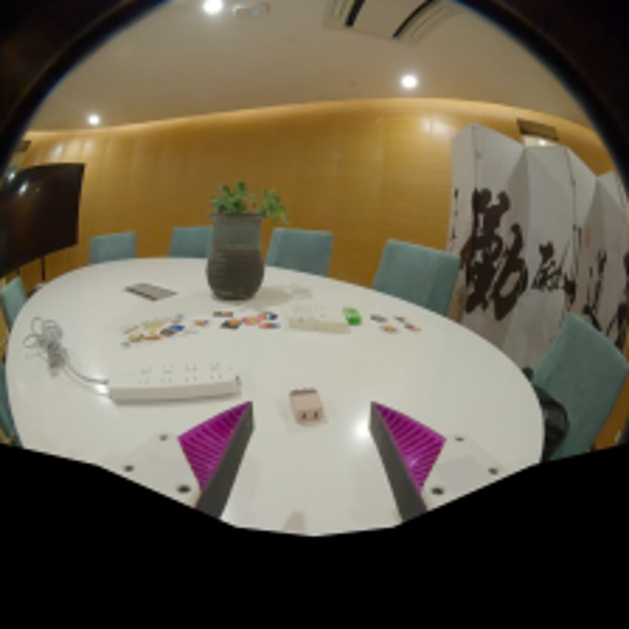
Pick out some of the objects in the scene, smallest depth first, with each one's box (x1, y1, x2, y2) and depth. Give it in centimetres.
1. white power strip: [110, 362, 239, 402], 32.7 cm
2. white power strip: [289, 303, 348, 334], 62.4 cm
3. green plant: [211, 183, 289, 225], 64.2 cm
4. small green box: [343, 309, 362, 326], 68.3 cm
5. dark ceramic vase: [208, 213, 264, 300], 70.7 cm
6. teal chair: [373, 239, 461, 314], 122.5 cm
7. teal chair: [267, 227, 334, 275], 165.9 cm
8. teal chair: [168, 225, 213, 258], 170.7 cm

